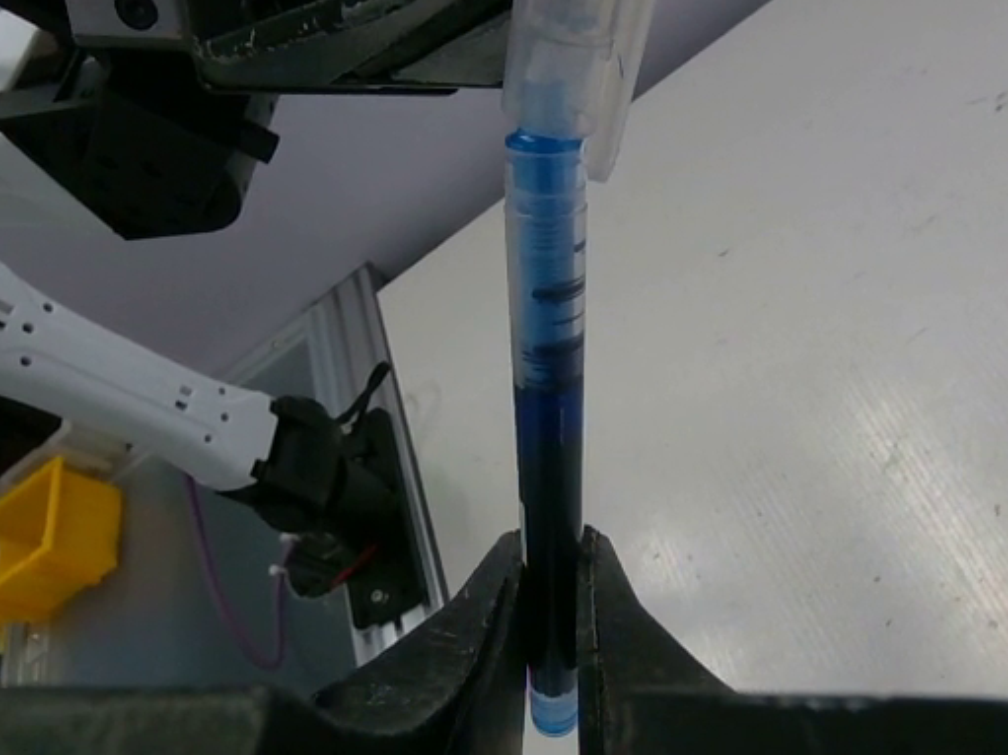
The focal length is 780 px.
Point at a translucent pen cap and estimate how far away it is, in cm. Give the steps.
Location: (578, 34)
Opposite edges: (507, 68), (634, 83)
Size in the image = √((634 - 507)² + (83 - 68)²) = 128 px
Actual size ≈ 1.4 cm
Distance from the camera = focal length · actual size / size in the image = 780 · 1.4 / 128 = 8.5 cm
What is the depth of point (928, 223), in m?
0.522
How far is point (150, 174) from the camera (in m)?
0.239
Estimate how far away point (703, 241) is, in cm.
61.3
